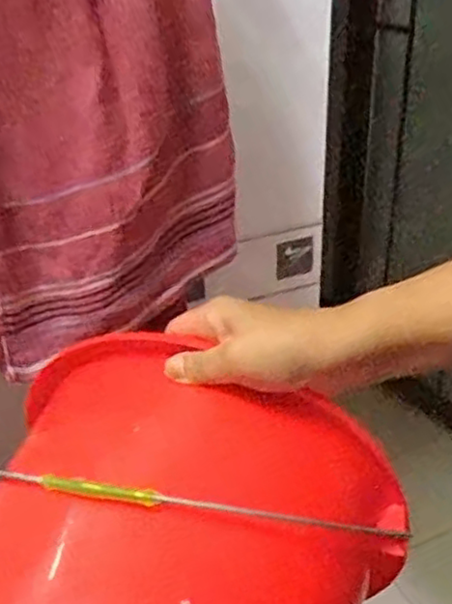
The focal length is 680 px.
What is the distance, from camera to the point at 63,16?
0.54m

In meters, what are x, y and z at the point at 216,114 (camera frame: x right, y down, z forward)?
(-0.008, -0.150, 0.594)

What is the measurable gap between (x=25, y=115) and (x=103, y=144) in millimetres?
71

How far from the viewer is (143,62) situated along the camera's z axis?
1.763ft

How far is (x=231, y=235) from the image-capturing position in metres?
0.65

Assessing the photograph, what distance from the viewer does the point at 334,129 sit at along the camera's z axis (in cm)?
83.2

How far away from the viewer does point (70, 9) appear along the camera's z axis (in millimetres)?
533

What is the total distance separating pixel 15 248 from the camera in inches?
22.55

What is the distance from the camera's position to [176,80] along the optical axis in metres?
0.56

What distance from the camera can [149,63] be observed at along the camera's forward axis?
1.774 ft

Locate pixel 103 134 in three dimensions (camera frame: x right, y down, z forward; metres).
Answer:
(-0.094, -0.123, 0.547)

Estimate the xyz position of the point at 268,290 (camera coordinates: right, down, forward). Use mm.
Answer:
(54, -9, 874)

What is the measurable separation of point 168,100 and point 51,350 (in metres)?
0.23

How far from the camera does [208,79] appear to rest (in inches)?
22.94
